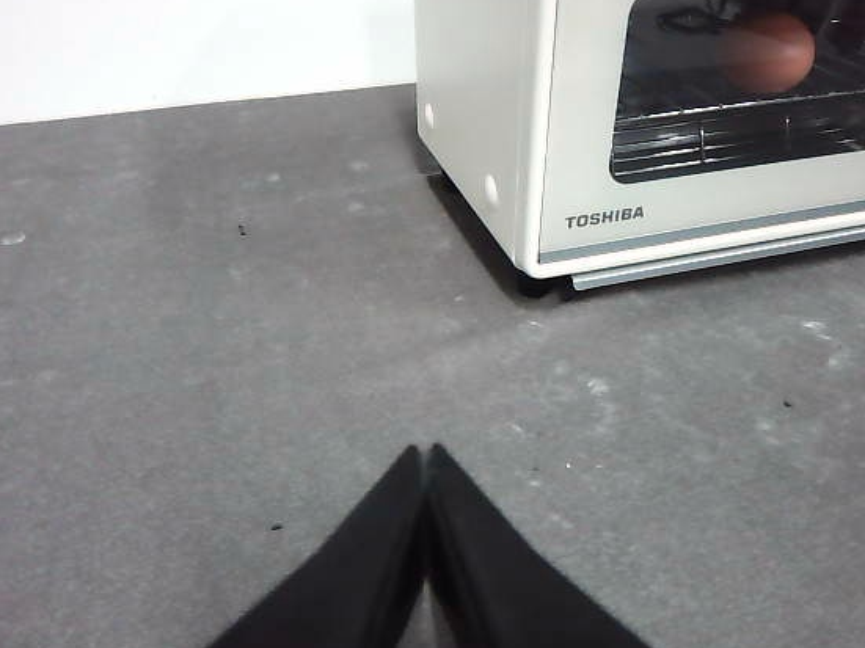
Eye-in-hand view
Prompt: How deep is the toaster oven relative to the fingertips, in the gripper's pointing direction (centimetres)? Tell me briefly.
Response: 23.5 cm.

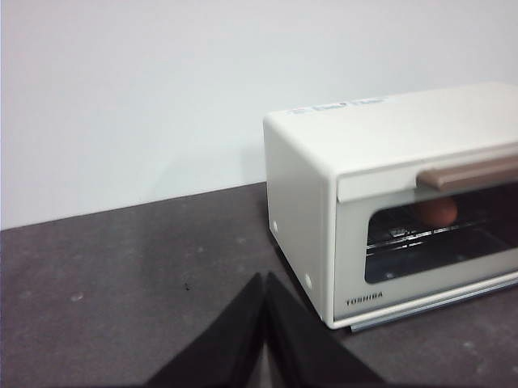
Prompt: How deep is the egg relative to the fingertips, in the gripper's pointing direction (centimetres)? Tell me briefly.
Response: 23.4 cm.

